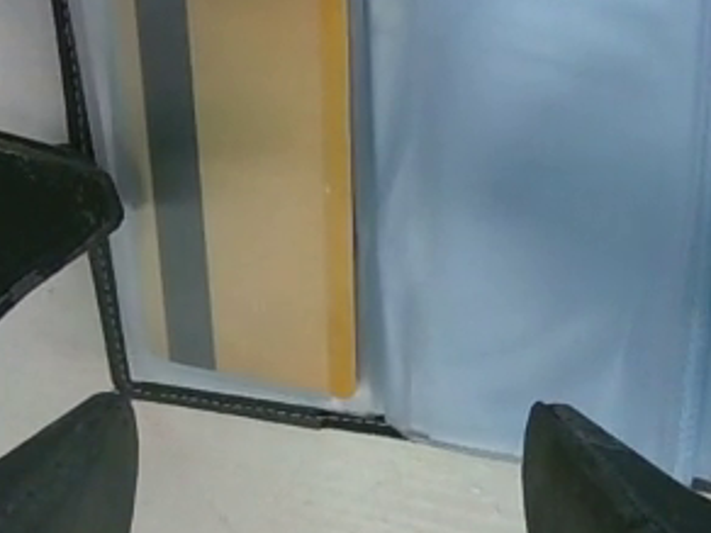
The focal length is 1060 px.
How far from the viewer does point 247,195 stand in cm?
21.6

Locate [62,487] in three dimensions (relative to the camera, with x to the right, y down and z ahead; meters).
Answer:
(-0.030, 0.023, 0.107)

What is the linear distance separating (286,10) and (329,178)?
3.3cm

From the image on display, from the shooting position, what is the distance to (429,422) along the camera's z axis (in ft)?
0.70

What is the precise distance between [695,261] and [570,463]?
7.2 cm

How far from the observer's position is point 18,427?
11.15 inches

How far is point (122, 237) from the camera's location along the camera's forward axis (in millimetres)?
239

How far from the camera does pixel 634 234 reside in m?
0.18

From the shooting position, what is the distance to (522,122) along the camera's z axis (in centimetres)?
18.7

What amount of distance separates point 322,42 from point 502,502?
0.10 meters

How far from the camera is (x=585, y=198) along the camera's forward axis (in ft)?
0.61

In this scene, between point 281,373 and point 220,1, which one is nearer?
point 220,1

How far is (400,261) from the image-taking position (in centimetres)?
20.5

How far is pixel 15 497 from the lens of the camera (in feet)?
0.33

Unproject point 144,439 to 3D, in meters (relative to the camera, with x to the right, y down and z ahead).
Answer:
(-0.052, 0.043, 0.262)

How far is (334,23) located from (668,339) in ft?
0.27

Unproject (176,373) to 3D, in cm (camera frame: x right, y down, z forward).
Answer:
(-4.2, 2.5, 24.8)

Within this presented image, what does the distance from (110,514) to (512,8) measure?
10.7 cm

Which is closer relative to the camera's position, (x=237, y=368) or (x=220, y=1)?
(x=220, y=1)

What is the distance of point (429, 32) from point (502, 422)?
0.07m
